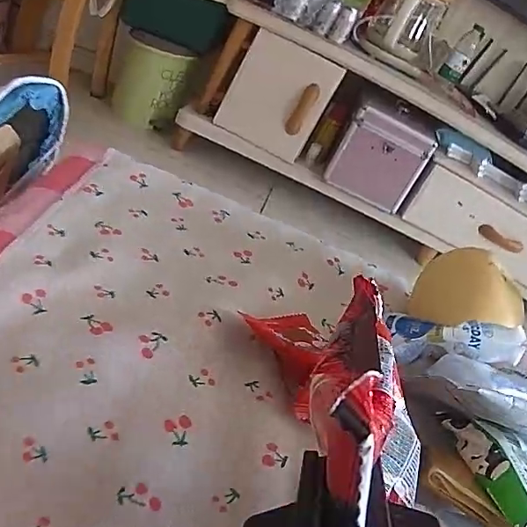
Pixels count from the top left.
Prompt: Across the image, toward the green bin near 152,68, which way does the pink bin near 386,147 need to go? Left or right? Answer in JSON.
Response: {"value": "left"}

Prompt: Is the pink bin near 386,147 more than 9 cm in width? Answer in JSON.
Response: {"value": true}

